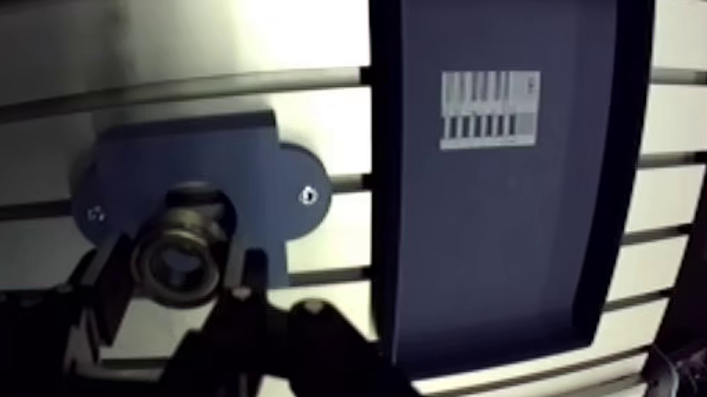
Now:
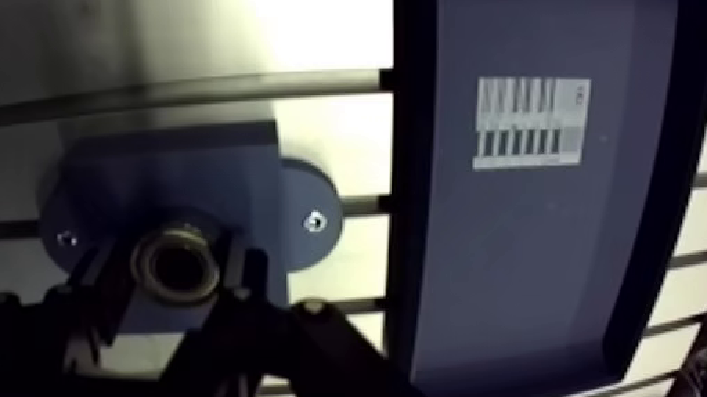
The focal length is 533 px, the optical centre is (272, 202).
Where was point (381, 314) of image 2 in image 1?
[367, 283]
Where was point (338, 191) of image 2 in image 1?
[327, 171]
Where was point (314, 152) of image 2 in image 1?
[307, 138]
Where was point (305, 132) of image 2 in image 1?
[298, 120]
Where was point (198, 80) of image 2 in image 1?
[210, 78]
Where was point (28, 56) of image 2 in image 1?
[65, 57]
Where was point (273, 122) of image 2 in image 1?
[272, 112]
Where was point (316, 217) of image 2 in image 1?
[308, 192]
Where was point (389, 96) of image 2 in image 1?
[368, 89]
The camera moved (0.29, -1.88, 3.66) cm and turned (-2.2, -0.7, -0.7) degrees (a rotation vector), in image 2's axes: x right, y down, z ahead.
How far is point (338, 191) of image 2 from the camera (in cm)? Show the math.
Match in image 1: (327, 171)
Lens distortion: small
With the camera's turn undone = (327, 171) rotated by (2.2, 0.7, 0.7) degrees = (334, 151)
Shift in y = 151 - 191 = -40 px
Pixels from centre = 151 - 202 = -51 px
Depth = (focal length * move down - pixels from centre * move ahead) / shift = (533 * (-1.88) - (-51) * 3.66) / (-40) = (-1002.04 - (-186.66)) / (-40) = -815.38 / (-40) = 20.4 cm
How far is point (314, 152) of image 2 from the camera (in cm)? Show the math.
Match in image 1: (307, 138)
Lens distortion: small
With the camera's turn undone = (307, 138) rotated by (2.2, 0.7, 0.7) degrees = (315, 118)
Shift in y = 118 - 152 = -34 px
Pixels from centre = 118 - 202 = -84 px
Depth = (focal length * move down - pixels from centre * move ahead) / shift = (533 * (-1.88) - (-84) * 3.66) / (-34) = (-1002.04 - (-307.44)) / (-34) = -694.6 / (-34) = 20.4 cm
